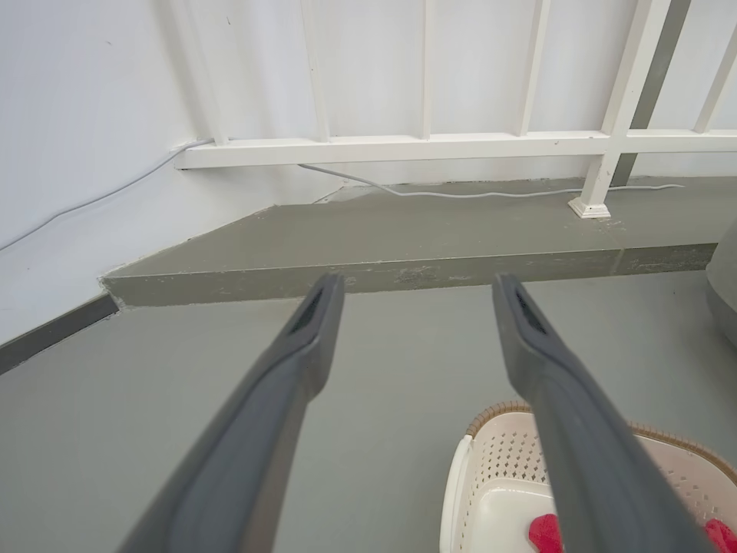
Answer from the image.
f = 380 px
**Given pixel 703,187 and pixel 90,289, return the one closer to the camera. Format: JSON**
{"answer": "pixel 90,289"}

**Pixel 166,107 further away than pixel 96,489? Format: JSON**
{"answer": true}

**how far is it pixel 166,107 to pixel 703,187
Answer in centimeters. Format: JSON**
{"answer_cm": 127.3}

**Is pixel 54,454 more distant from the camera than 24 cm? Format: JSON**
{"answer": true}

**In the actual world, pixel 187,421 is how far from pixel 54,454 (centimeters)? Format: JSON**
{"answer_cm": 18.3}

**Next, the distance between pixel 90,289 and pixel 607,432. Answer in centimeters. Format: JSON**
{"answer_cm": 86.6}

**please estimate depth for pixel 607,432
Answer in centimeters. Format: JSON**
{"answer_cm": 6.6}

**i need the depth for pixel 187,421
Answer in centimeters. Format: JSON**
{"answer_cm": 58.6}

